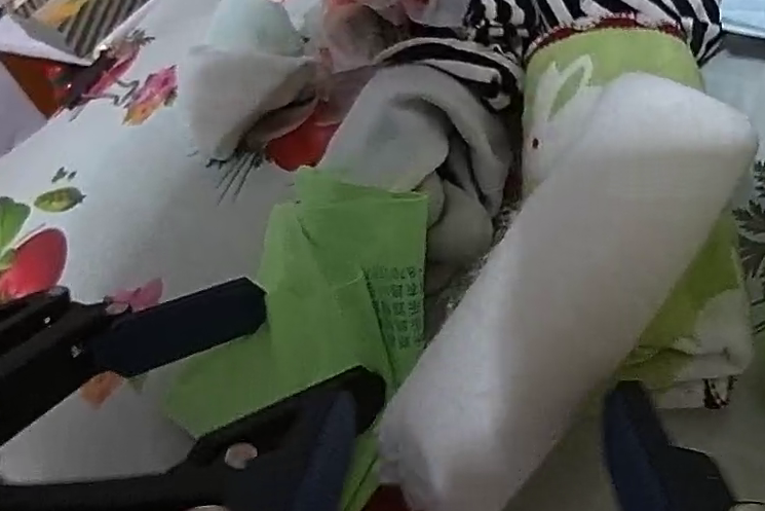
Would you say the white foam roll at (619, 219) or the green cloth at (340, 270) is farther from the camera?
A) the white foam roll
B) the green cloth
B
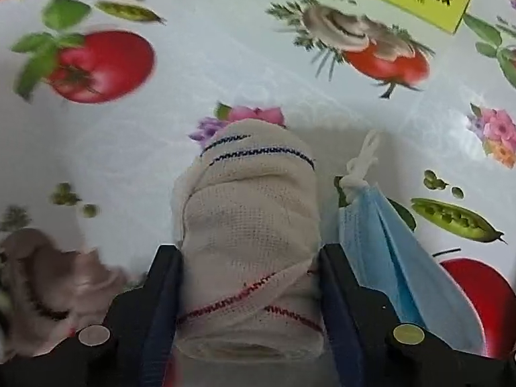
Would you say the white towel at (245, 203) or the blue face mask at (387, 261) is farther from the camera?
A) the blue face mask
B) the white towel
A
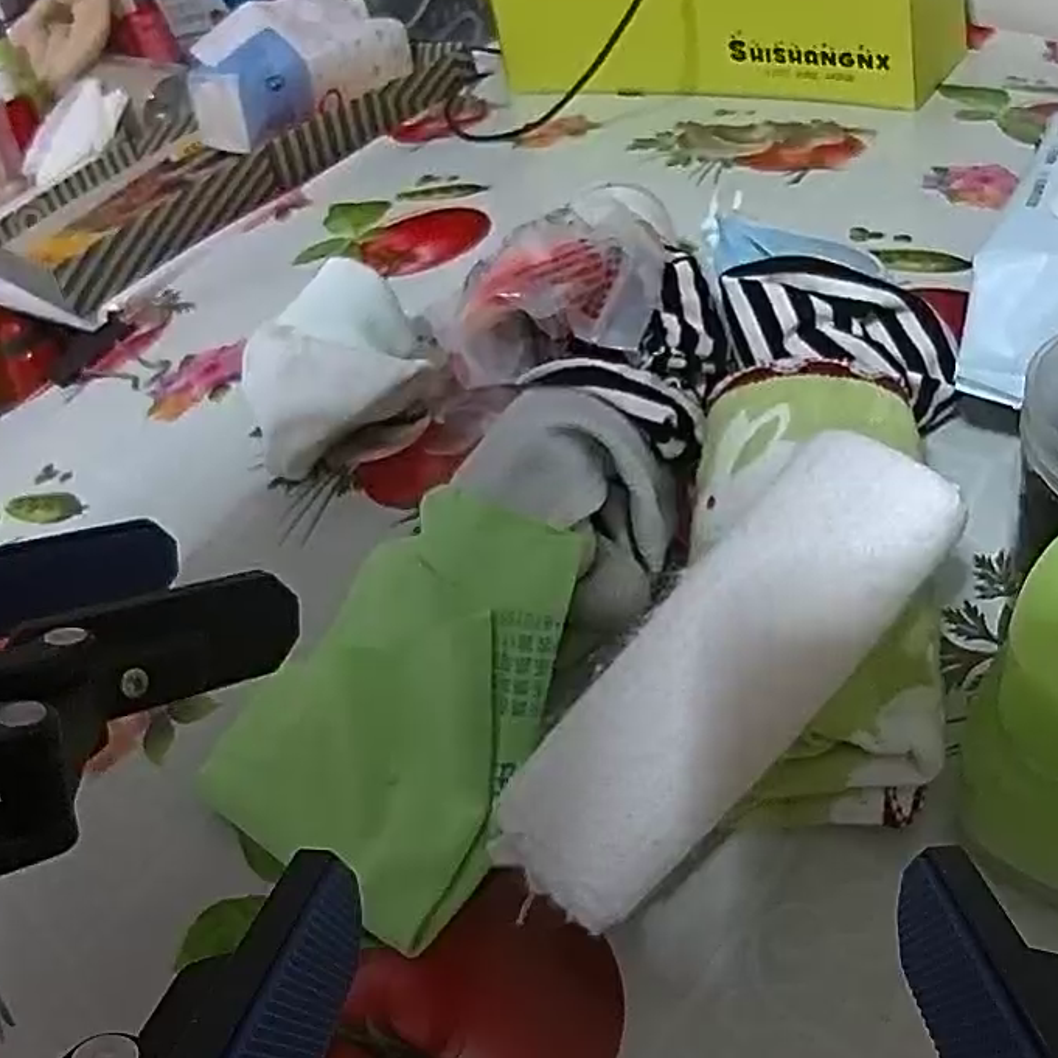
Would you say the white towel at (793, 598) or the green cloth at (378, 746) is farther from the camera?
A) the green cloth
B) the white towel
A
